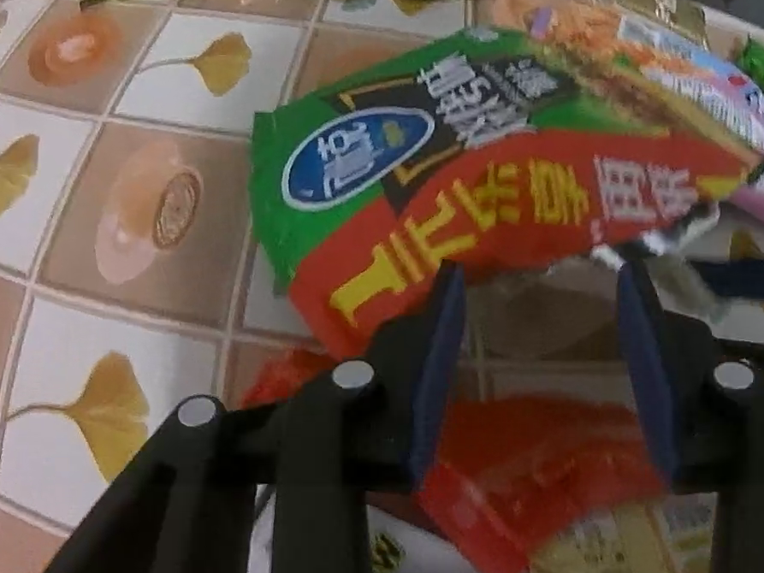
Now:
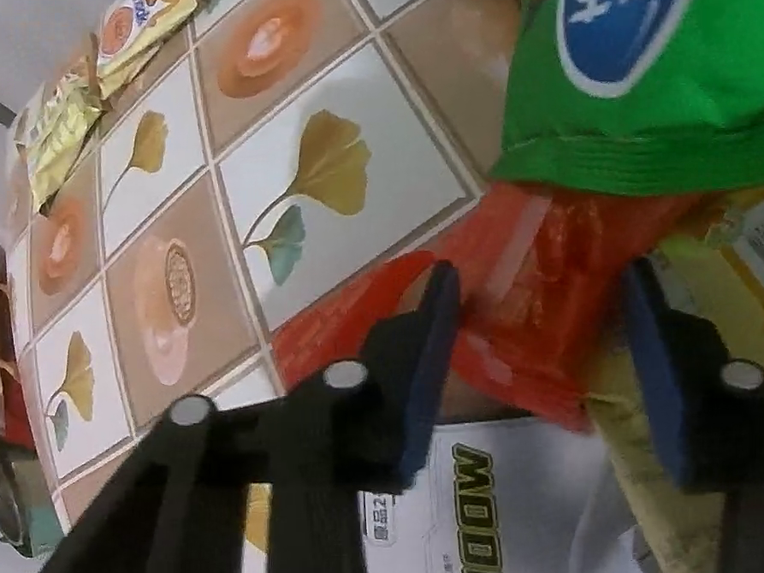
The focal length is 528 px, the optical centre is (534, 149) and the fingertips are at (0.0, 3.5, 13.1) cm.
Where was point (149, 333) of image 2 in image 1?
[112, 217]
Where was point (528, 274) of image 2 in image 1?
[529, 474]
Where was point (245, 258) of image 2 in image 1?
[256, 250]
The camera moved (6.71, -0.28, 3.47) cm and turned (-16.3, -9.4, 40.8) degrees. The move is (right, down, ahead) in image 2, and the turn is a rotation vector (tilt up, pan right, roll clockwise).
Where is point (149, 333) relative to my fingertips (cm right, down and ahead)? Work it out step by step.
In image 1: (112, 217)
Lens distortion: too large to triangulate
Depth ≈ 18.1 cm
Right of the camera ≈ -17.5 cm
Down from the camera ≈ 8.4 cm
From the fingertips = (right, down, depth) − fingertips = (-17.5, 8.4, 18.1) − (0.0, 3.5, 13.1) = (-17.5, 4.9, 5.0) cm
Between the fingers? no
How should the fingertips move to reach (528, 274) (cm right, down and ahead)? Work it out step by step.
In image 1: (529, 474)
Lens distortion: too large to triangulate
Depth ≈ 11.1 cm
Right of the camera = (x − centre x) × depth ÷ focal length = (528 − 534) × 11.1 ÷ 528 = -0.1 cm
Down from the camera = (y − centre y) × depth ÷ focal length = (274 − 149) × 11.1 ÷ 528 = 2.6 cm
From the fingertips = (right, down, depth) − fingertips = (-0.1, 2.6, 11.1) − (0.0, 3.5, 13.1) = (-0.1, -0.9, -2.0) cm
Between the fingers? maybe
